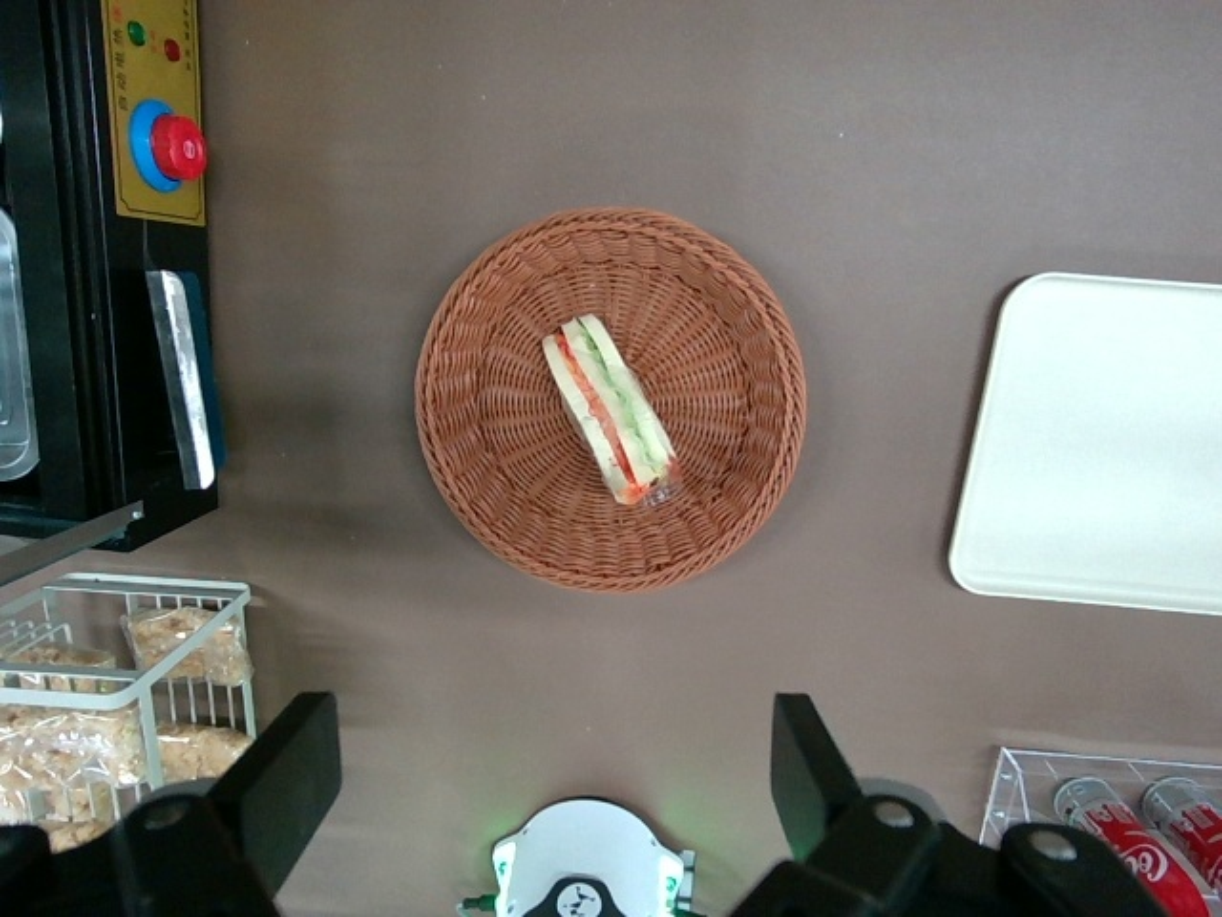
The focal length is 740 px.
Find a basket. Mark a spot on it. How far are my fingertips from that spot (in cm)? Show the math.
Where the fingertips would meet: at (561, 706), depth ≈ 16.3 cm
Basket: at (478, 440), depth ≈ 60.8 cm
Ahead = object depth − fingertip depth = 60.8 − 16.3 = 44.5 cm
Right of the fingertips ≈ -10.1 cm
Down from the fingertips ≈ -7.6 cm
Total distance = √(ahead² + right² + down²) = √(44.5² + (-10.1)² + (-7.6)²) = 46.3 cm
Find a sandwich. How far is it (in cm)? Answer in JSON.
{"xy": [606, 407], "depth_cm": 51.8}
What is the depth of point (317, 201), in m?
0.58
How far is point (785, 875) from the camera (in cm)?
8.5
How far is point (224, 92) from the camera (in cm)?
56.4
